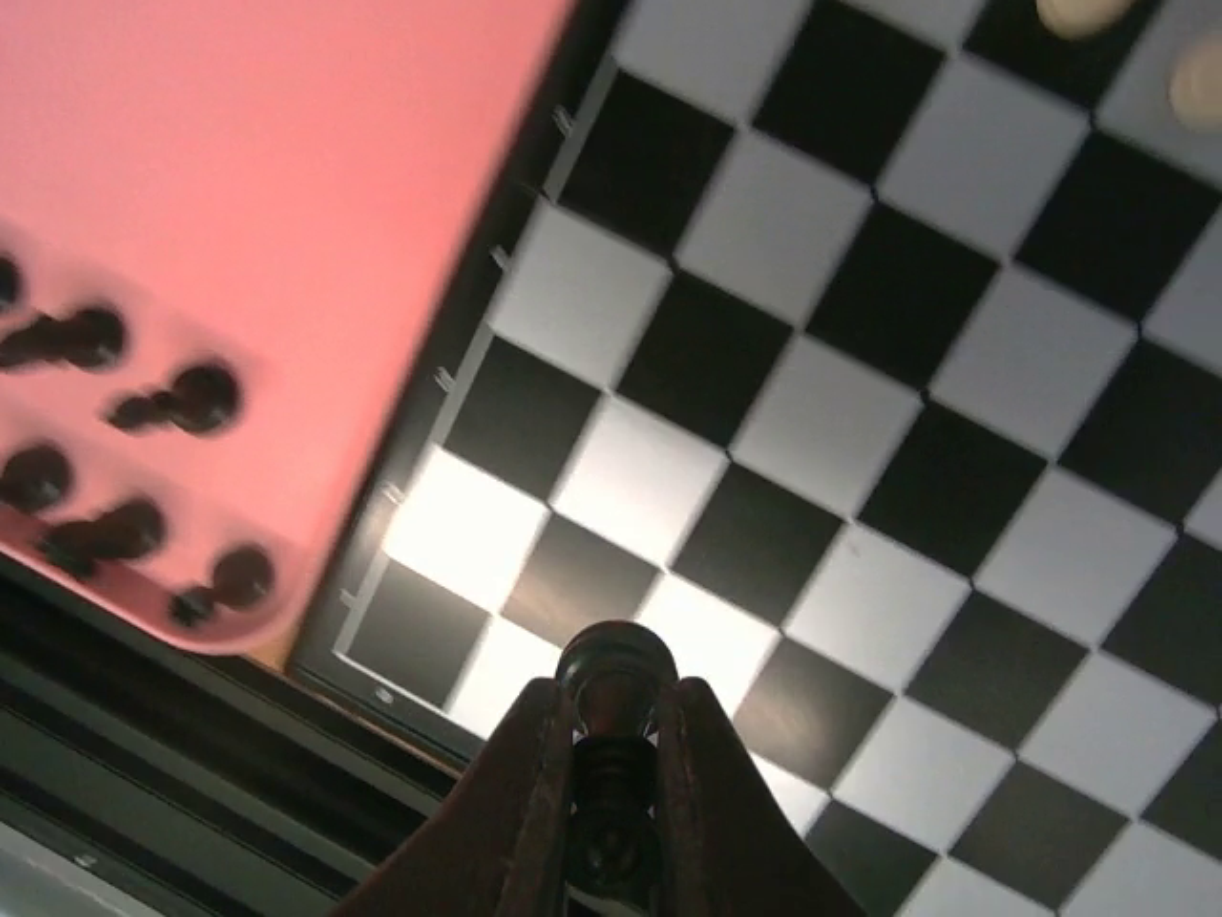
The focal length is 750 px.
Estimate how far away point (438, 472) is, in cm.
18.4
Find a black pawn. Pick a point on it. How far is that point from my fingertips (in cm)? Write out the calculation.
Where the fingertips would meet: pixel (620, 722), depth ≈ 9.5 cm
Black pawn: pixel (201, 400), depth ≈ 19.4 cm
Forward = object depth - fingertip depth = 19.4 - 9.5 = 9.9 cm
Right of the fingertips ≈ -10.8 cm
Down from the fingertips ≈ -4.9 cm
Total distance = √(forward² + right² + down²) = √(9.9² + (-10.8)² + (-4.9)²) = 15.4 cm
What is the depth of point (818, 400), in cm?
16.8
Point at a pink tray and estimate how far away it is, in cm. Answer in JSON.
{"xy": [260, 172], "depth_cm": 19.0}
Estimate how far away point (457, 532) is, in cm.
18.6
